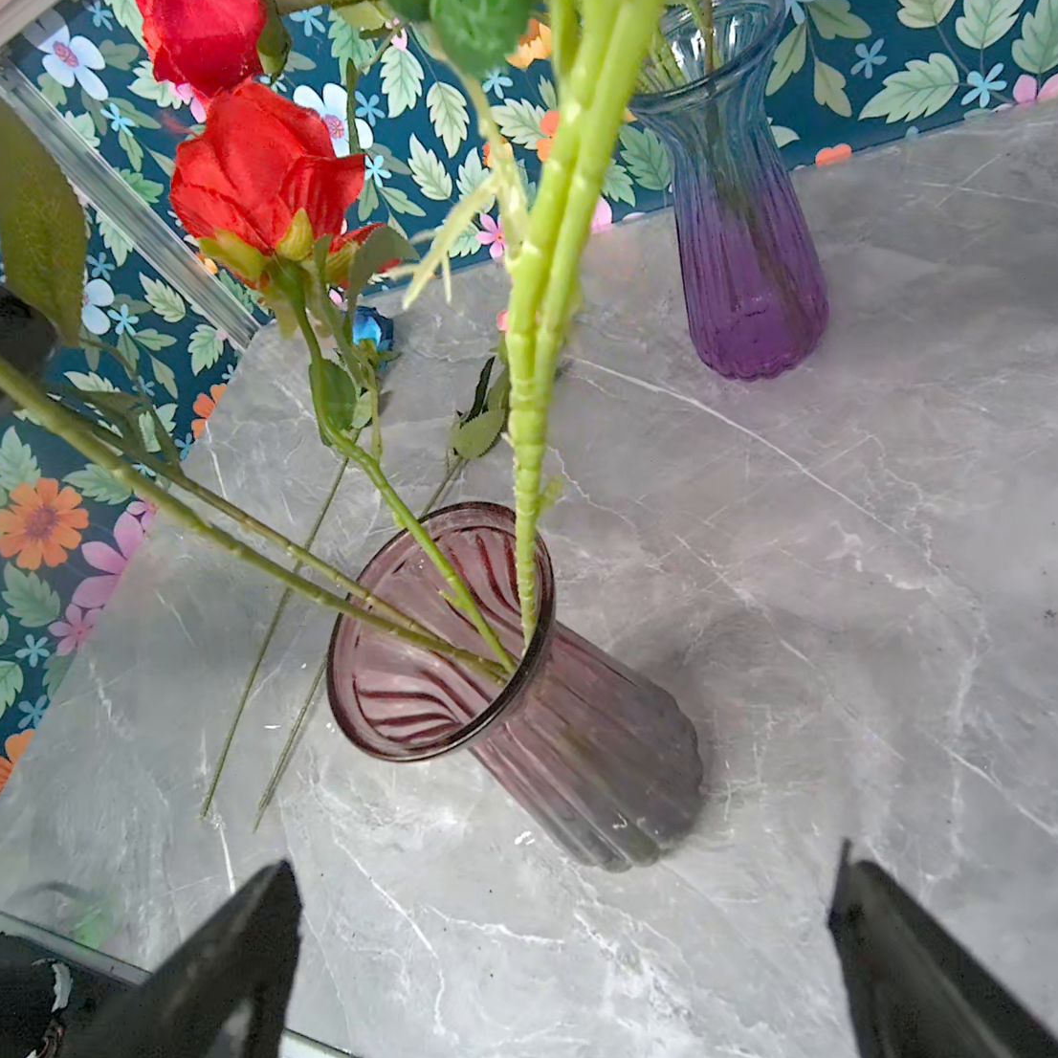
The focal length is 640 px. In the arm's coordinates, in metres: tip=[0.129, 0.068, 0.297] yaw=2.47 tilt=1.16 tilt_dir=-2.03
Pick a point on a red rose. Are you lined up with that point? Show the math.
Red rose: pixel (205, 18)
Where the gripper would land if lowered straight down: (823, 993)
Offset right in the picture ≈ -0.127 m
Offset up in the picture ≈ 0.301 m
Picture right, in the arm's axes = (cos(yaw), sin(yaw)) = (cos(2.47), sin(2.47)) = (-0.783, 0.622)
Picture up, in the arm's axes = (-sin(yaw), cos(yaw)) = (-0.622, -0.783)
Move = offset right × picture right + offset up × picture up = -0.127 × (-0.783, 0.622) + 0.301 × (-0.622, -0.783) = (-0.088, -0.315) m
New position = tip + move = (0.129, 0.068) + (-0.088, -0.315) = (0.041, -0.247) m
Distance to move = √((-0.088)² + (-0.315)²) = 0.327 m
Lined up (within 0.02 m)? 0.327 ≥ 0.02, so no
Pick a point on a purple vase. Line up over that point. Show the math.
Purple vase: pixel (753, 277)
Where the gripper would land if lowered straight down: (823, 993)
Offset right in the picture ≈ 0.056 m (as if seen from straight overhead; perspective puts the point's pixel left of the landing spot)
Offset up in the picture ≈ 0.378 m
Picture right, in the arm's axes = (cos(yaw), sin(yaw)) = (cos(2.47), sin(2.47)) = (-0.783, 0.622)
Picture up, in the arm's axes = (-sin(yaw), cos(yaw)) = (-0.622, -0.783)
Move = offset right × picture right + offset up × picture up = 0.056 × (-0.783, 0.622) + 0.378 × (-0.622, -0.783) = (-0.279, -0.261) m
New position = tip + move = (0.129, 0.068) + (-0.279, -0.261) = (-0.150, -0.193) m
Distance to move = √((-0.279)² + (-0.261)²) = 0.382 m
Lined up before the move (within 0.02 m)? 0.382 ≥ 0.02, so no
